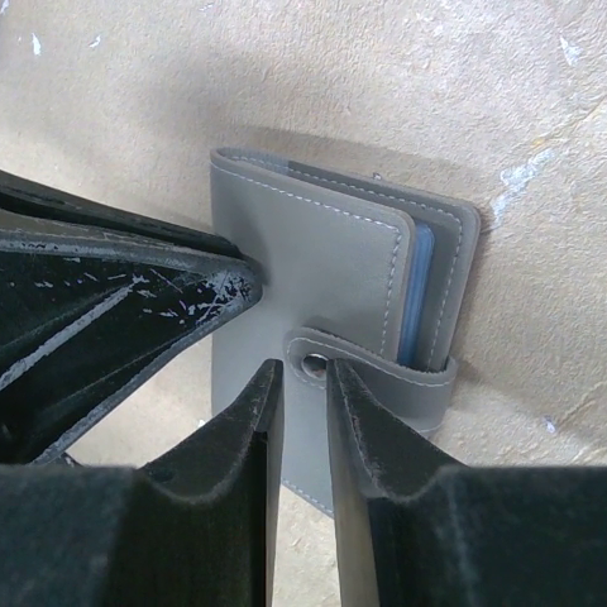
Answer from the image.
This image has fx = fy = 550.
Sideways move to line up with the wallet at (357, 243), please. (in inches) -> Something like 0.5 inches right.
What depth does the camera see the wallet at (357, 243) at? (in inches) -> Roughly 5.3 inches.
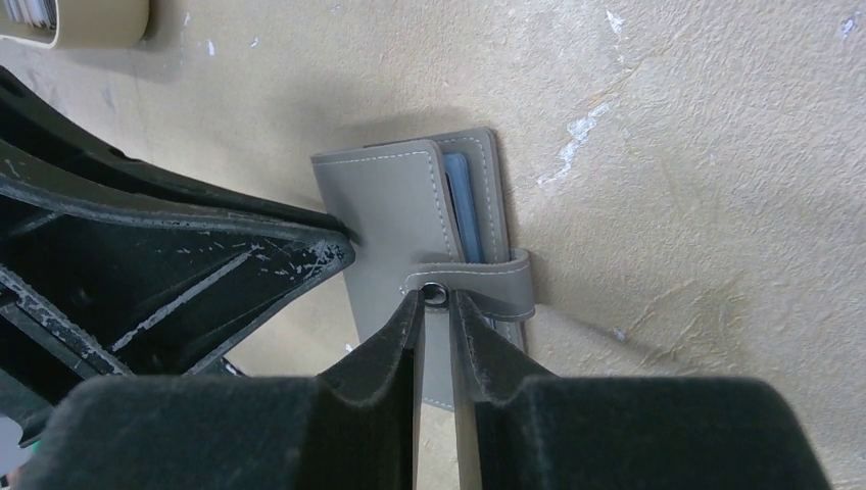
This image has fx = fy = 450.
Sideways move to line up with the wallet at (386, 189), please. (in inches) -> Something like 0.7 inches left.
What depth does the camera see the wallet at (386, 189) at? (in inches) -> Roughly 6.0 inches.
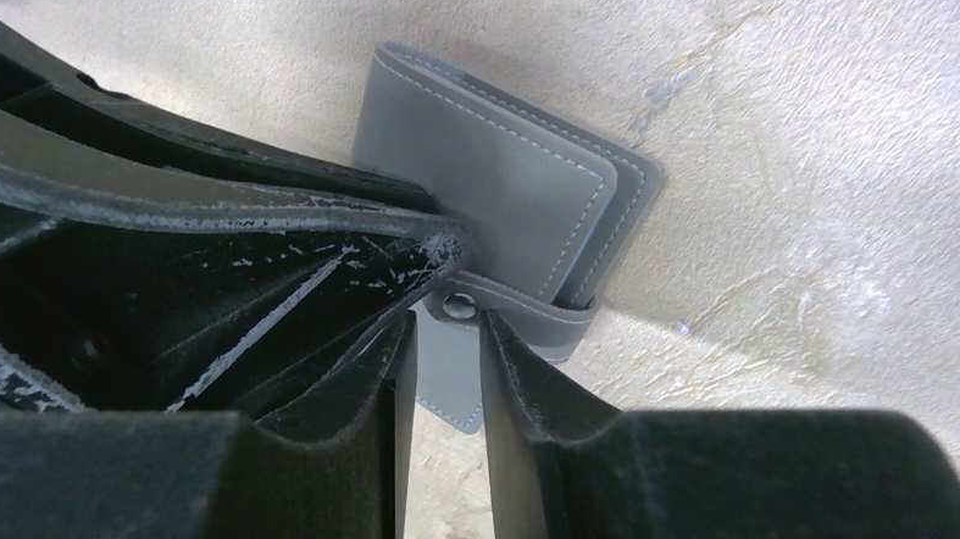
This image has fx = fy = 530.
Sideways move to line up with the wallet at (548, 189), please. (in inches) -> Something like 1.0 inches right.
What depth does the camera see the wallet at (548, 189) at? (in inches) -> Roughly 5.1 inches.
